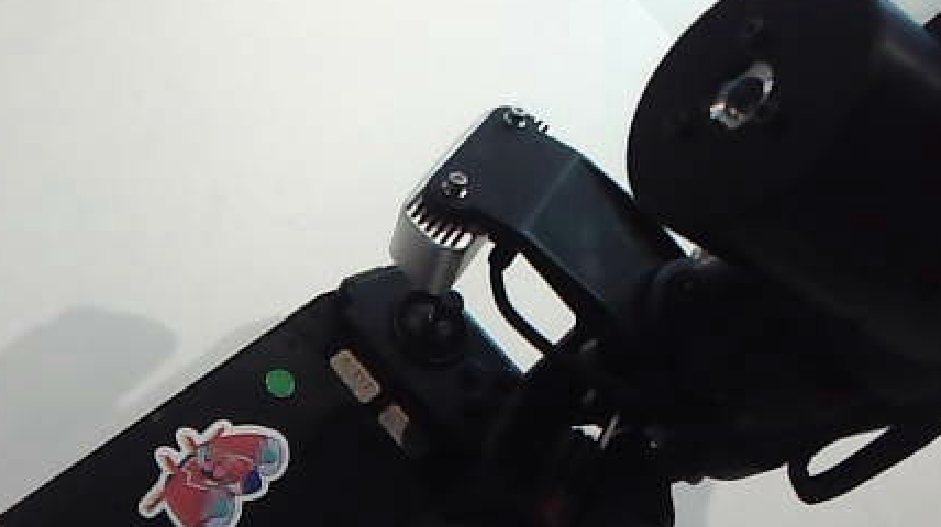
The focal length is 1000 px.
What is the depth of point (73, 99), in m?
0.404
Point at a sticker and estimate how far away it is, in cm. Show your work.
Pixel: (223, 466)
Edge pixels: (157, 459), (266, 493)
Span in the image = √((266 - 157)² + (493 - 459)²) = 114 px
Actual span ≈ 3.7 cm
Distance = focal length × actual span / span in the image = 1000 × 3.7 / 114 = 32.5 cm
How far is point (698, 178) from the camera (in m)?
0.199
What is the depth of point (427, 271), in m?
0.319
